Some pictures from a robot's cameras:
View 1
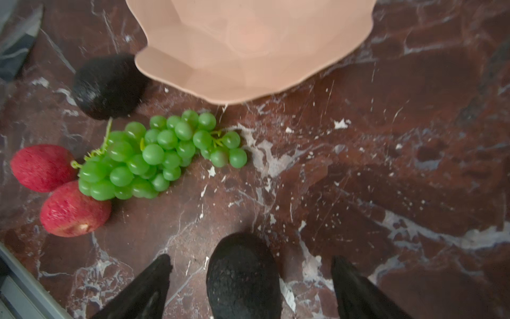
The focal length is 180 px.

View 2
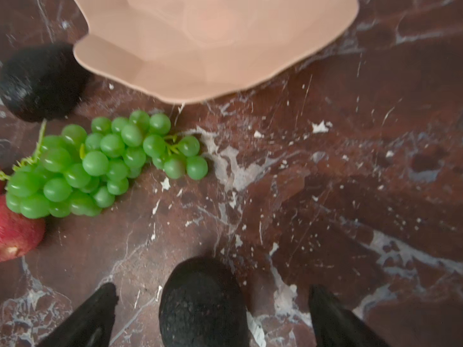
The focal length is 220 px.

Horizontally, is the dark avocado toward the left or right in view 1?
left
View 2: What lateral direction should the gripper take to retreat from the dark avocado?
right
